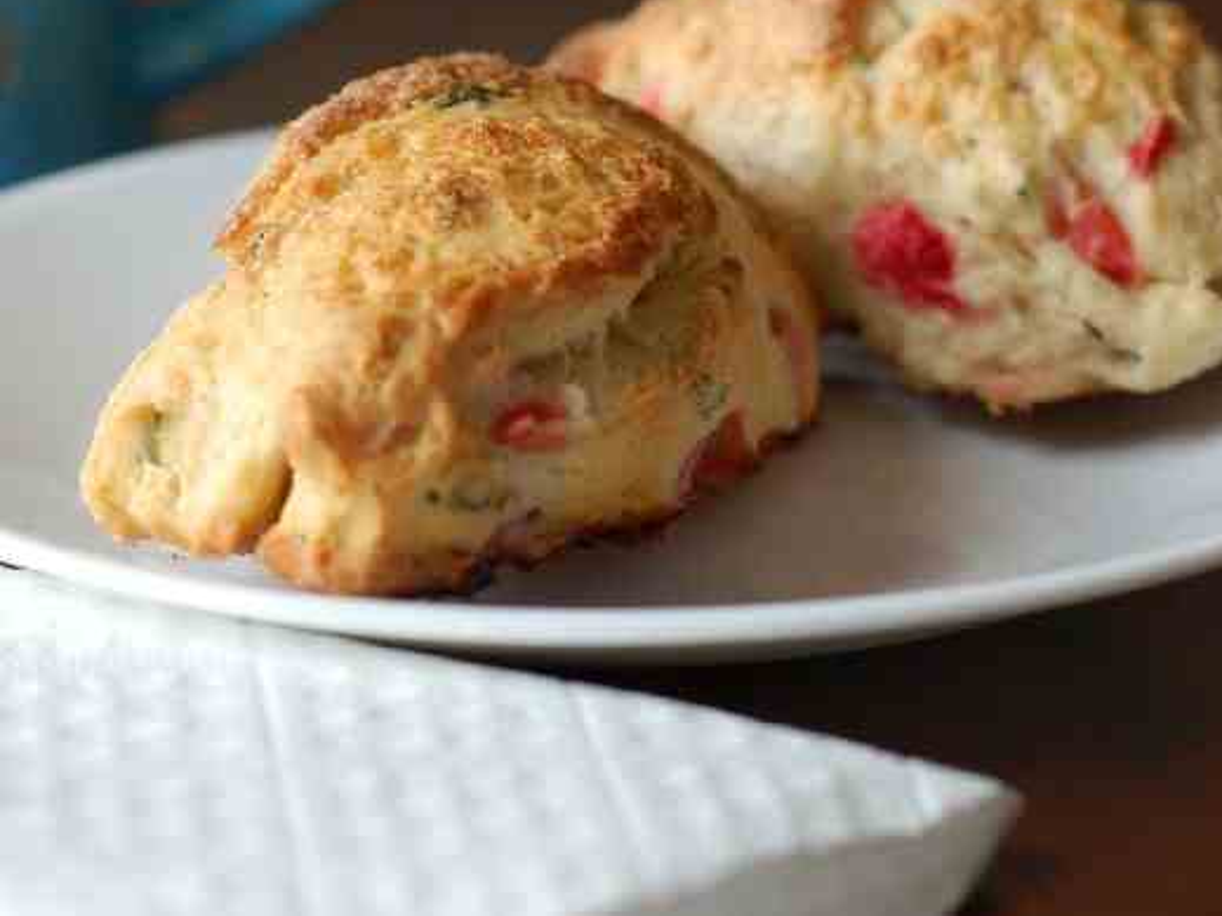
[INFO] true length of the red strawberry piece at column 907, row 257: 1.6 cm
